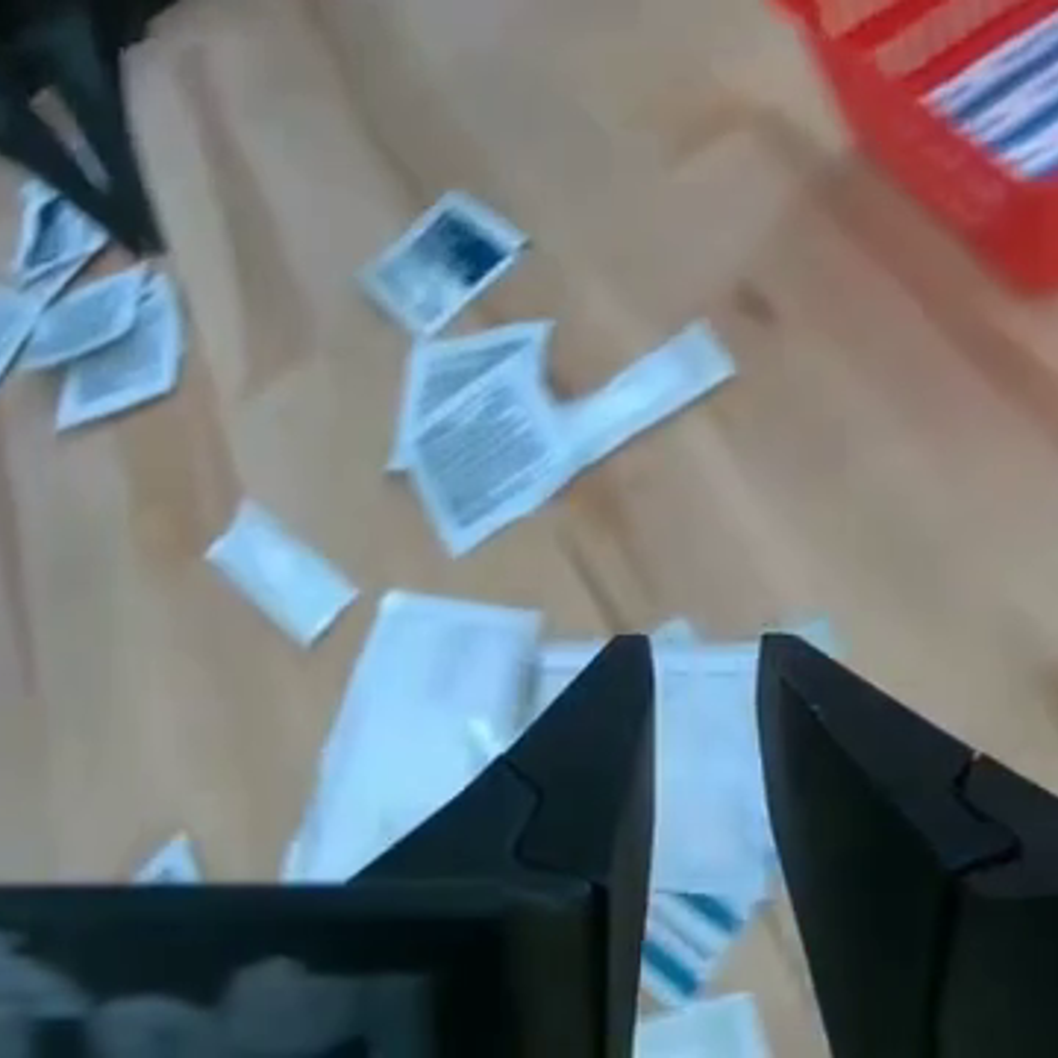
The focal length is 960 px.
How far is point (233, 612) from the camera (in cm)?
29.5
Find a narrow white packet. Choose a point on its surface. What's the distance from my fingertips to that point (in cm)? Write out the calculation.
Where the fingertips would meet: at (730, 693), depth ≈ 10.9 cm
Narrow white packet: at (292, 583), depth ≈ 29.3 cm
Forward = object depth - fingertip depth = 29.3 - 10.9 = 18.4 cm
Right of the fingertips ≈ -11.6 cm
Down from the fingertips ≈ -0.2 cm
Total distance = √(forward² + right² + down²) = √(18.4² + (-11.6)² + (-0.2)²) = 21.8 cm
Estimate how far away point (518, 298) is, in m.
0.316
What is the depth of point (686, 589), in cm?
25.2
